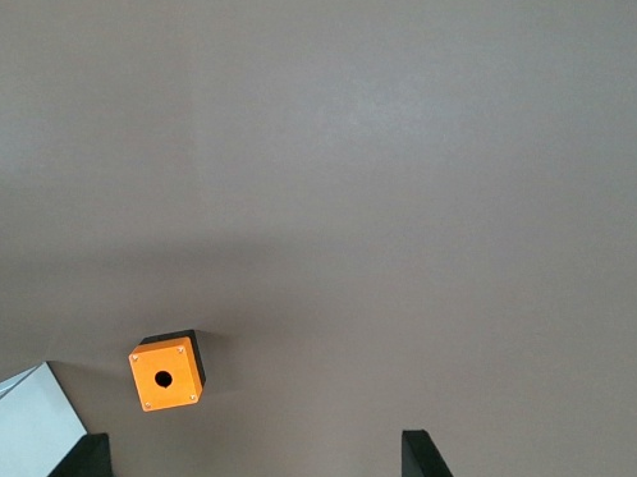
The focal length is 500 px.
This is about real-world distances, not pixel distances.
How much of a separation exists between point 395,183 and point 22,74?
483mm

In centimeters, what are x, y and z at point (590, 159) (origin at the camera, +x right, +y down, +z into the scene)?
(34.1, -9.9, 64.5)

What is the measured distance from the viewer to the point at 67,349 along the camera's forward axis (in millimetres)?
650

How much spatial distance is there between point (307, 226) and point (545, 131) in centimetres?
31.9

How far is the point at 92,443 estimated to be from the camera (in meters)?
0.134

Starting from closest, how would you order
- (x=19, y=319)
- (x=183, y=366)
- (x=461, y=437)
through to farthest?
1. (x=183, y=366)
2. (x=19, y=319)
3. (x=461, y=437)

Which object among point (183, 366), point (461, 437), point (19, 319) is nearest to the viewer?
point (183, 366)

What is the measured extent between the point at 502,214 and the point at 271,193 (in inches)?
11.67

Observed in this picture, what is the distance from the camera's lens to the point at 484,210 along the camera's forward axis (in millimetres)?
648

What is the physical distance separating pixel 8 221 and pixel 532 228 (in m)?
0.681

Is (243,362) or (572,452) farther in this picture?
(572,452)

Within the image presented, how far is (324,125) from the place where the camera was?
0.622 m

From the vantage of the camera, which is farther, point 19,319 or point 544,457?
point 544,457

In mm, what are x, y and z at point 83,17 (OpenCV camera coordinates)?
(-283, -267, 588)

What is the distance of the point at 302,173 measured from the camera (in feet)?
2.066

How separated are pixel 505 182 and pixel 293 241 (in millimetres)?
280

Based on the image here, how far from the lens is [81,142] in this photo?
2.002ft

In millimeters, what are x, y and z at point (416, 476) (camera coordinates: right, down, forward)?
(26, 64, 132)

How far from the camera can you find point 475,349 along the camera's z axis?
677 millimetres

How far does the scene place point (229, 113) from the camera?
614mm

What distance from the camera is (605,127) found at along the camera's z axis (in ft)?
2.097

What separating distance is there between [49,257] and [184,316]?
19.4 centimetres

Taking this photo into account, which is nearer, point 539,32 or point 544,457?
point 539,32
